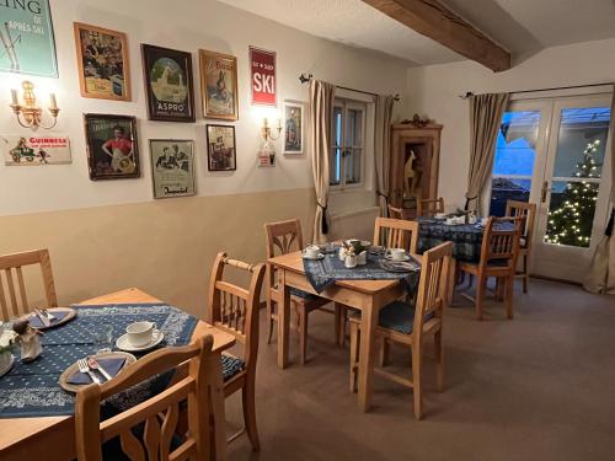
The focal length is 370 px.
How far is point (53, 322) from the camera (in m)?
1.55
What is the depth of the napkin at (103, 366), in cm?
118.7
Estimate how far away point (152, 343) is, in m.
1.35
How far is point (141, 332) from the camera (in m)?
1.36
